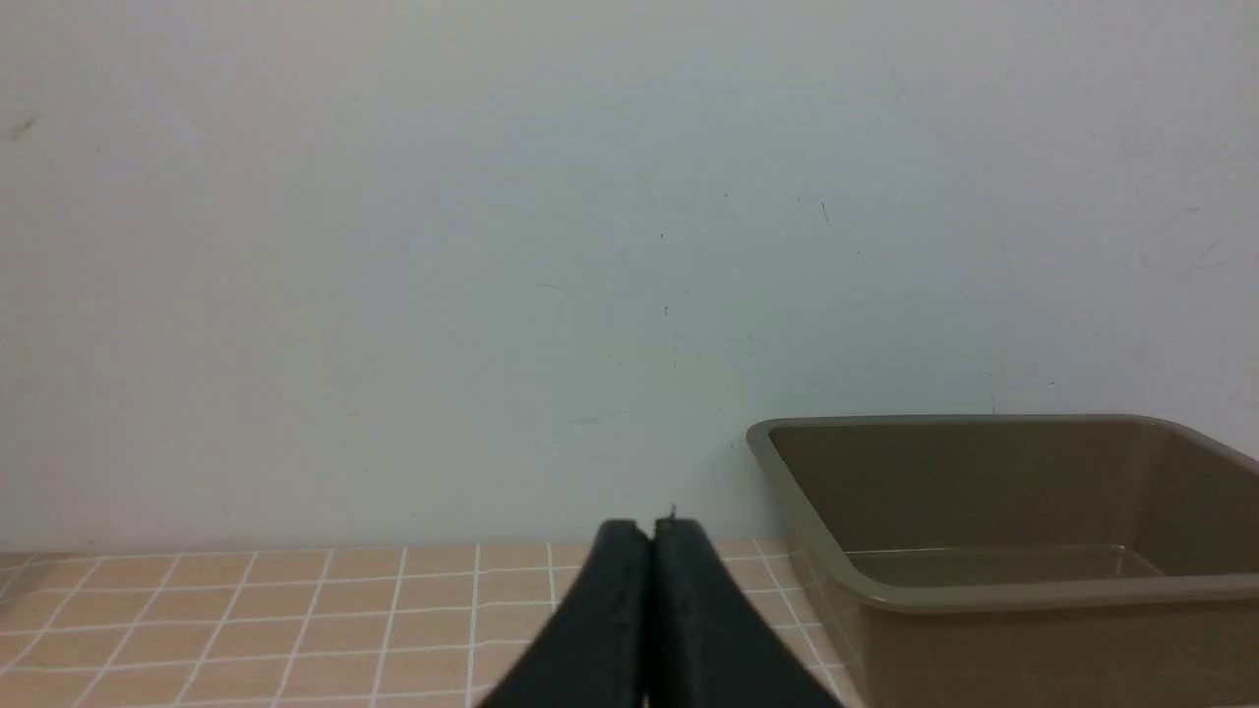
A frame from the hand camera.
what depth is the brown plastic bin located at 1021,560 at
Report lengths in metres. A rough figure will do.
0.61
